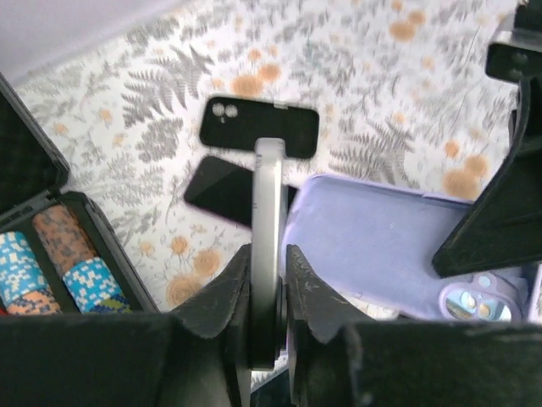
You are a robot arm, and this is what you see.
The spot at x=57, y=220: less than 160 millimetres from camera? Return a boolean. False
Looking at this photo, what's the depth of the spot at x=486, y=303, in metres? 0.194 metres
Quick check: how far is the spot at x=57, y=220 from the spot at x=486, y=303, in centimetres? 36.9 centimetres
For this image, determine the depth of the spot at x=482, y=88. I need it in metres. 0.525 metres
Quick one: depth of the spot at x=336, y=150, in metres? 0.477 metres
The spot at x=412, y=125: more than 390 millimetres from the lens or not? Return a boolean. True
